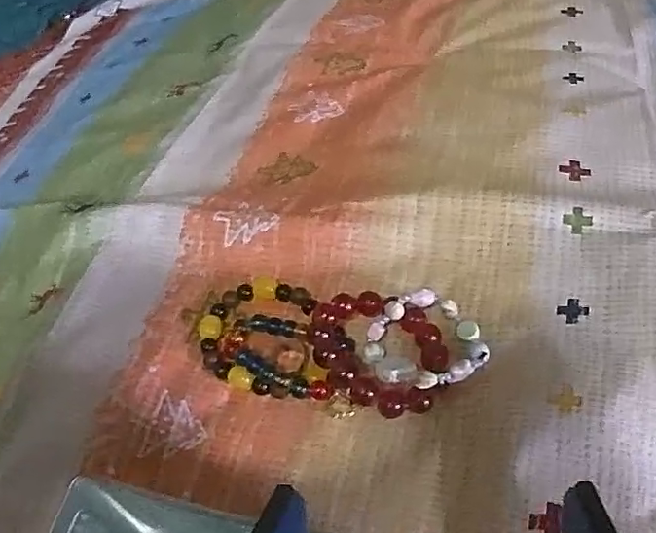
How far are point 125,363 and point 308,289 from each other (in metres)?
0.11

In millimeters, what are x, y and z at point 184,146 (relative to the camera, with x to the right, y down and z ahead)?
(-113, -94, 452)

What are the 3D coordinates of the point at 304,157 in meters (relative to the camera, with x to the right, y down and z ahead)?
(-0.018, -0.076, 0.413)

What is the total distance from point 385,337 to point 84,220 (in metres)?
0.24

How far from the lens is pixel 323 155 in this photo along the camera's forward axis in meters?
0.41

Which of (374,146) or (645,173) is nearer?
(645,173)

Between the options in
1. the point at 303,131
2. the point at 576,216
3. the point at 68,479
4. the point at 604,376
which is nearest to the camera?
the point at 604,376

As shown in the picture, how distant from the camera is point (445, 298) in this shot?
30.7cm

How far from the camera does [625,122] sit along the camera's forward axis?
37.1 cm

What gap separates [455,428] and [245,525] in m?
0.11

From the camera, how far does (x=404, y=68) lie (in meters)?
0.47

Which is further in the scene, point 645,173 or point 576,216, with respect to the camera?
point 645,173

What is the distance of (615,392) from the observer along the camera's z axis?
0.24 meters

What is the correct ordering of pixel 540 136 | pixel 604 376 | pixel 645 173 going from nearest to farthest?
1. pixel 604 376
2. pixel 645 173
3. pixel 540 136

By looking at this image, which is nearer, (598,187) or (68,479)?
(68,479)

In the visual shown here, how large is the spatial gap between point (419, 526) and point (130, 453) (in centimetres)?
14.8

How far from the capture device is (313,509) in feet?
0.80

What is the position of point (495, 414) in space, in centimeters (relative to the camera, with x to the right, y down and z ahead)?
(7.4, 6.5, 25.2)

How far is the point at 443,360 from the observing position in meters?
0.28

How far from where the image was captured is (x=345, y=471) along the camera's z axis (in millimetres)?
254

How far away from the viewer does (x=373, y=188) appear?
1.199 feet

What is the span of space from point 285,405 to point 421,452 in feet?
0.24

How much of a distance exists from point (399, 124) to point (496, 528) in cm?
28.4
